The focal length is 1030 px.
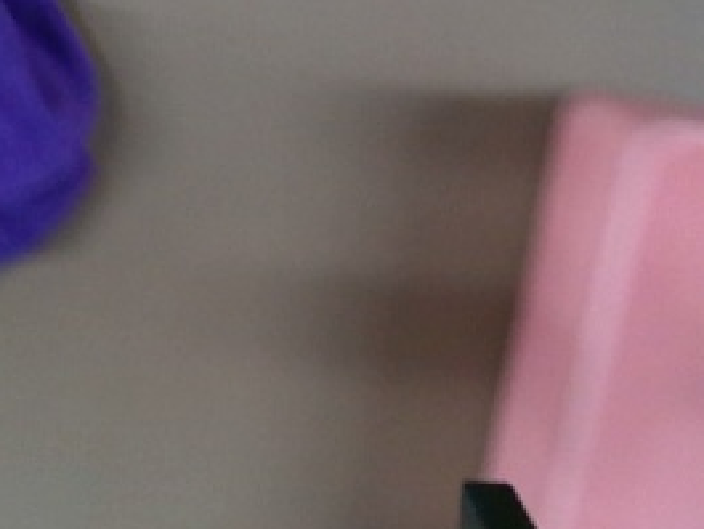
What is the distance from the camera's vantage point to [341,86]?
389 mm

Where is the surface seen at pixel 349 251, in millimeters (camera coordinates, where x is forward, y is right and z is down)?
(413, -2, -6)

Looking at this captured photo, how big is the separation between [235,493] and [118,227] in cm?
12.7

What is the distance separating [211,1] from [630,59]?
16.0 centimetres

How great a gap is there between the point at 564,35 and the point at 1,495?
299 millimetres

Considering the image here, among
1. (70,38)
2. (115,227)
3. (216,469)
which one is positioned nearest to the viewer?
(70,38)

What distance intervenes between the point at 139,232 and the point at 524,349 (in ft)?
0.51

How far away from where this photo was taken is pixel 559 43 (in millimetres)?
390

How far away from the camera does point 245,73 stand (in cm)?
38.4

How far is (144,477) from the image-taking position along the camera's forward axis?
1.451 feet

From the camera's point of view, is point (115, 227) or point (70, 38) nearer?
point (70, 38)

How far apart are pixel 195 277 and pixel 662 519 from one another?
0.725 ft

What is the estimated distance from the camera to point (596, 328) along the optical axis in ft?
1.07

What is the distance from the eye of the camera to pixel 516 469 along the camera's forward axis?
0.40 m

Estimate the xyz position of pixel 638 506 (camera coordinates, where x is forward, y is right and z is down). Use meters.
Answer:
(0.459, 0.117, 0.098)

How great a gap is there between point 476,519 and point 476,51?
272mm

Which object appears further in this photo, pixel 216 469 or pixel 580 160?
pixel 216 469

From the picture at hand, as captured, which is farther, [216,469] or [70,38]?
[216,469]

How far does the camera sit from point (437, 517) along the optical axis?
0.46 metres

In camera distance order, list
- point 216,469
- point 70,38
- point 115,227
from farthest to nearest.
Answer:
1. point 216,469
2. point 115,227
3. point 70,38

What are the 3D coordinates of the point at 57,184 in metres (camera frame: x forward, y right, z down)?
(0.368, -0.108, -0.029)

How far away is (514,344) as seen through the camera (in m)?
0.43

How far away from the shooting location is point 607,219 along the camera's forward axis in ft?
1.06
